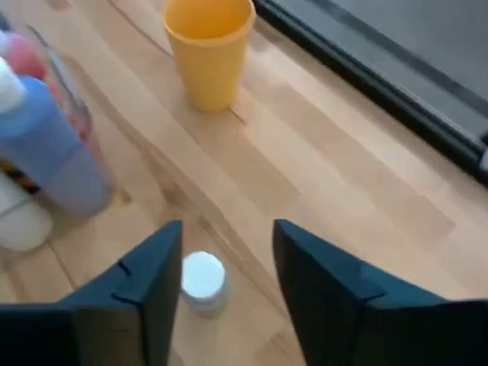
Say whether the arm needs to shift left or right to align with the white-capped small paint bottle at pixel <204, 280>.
left
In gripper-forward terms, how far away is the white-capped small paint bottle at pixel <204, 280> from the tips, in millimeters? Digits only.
61
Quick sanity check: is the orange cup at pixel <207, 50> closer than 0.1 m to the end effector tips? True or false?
false
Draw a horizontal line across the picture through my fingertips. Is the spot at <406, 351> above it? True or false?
false
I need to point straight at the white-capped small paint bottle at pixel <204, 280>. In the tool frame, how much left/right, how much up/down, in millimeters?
left 10 / down 64
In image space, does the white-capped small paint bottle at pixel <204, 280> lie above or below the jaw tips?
below
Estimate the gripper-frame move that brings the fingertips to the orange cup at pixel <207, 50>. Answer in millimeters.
left 8 / up 62 / forward 199
